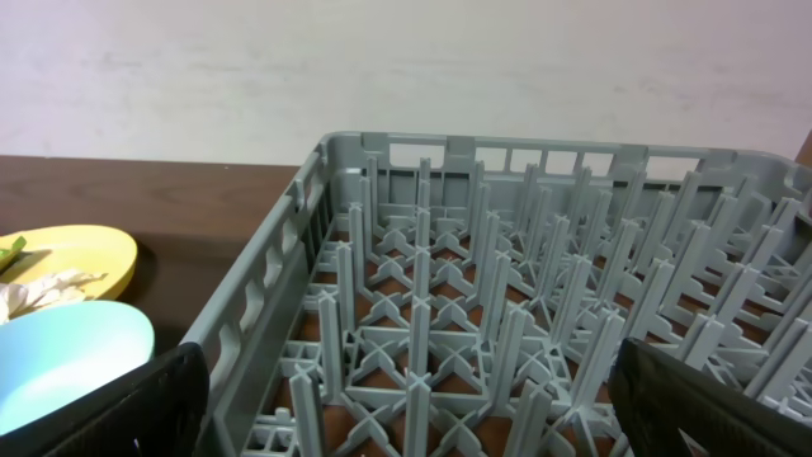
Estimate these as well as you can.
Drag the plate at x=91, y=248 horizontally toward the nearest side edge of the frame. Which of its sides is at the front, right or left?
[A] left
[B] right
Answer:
[A]
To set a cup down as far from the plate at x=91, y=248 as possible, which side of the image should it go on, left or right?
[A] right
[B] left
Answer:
[A]
